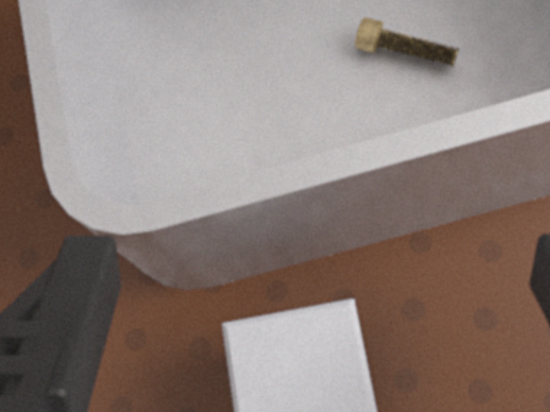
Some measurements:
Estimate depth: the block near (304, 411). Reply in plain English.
The block near (304, 411) lies at roughly 137 millimeters from the camera.

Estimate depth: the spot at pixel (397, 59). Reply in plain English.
The spot at pixel (397, 59) lies at roughly 186 millimeters from the camera.

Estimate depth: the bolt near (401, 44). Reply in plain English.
The bolt near (401, 44) lies at roughly 181 millimeters from the camera.

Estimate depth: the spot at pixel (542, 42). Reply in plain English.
The spot at pixel (542, 42) lies at roughly 183 millimeters from the camera.

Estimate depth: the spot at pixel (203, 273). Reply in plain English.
The spot at pixel (203, 273) lies at roughly 166 millimeters from the camera.

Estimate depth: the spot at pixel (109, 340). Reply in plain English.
The spot at pixel (109, 340) lies at roughly 177 millimeters from the camera.

